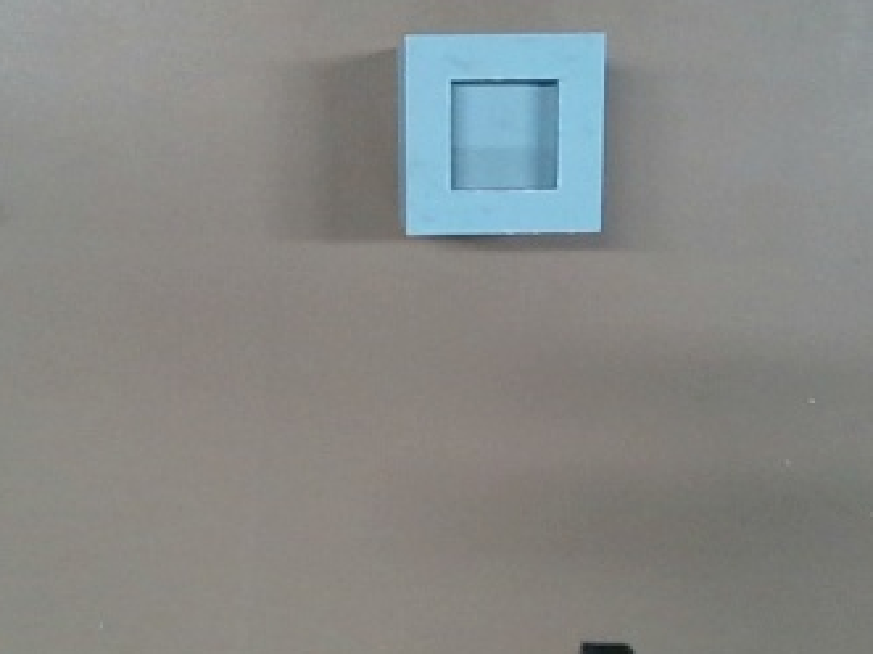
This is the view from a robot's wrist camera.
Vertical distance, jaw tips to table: 0.401 metres
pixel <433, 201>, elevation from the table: 0.077 metres
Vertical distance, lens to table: 0.545 metres
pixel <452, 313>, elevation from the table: 0.000 metres
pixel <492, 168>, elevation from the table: 0.065 metres
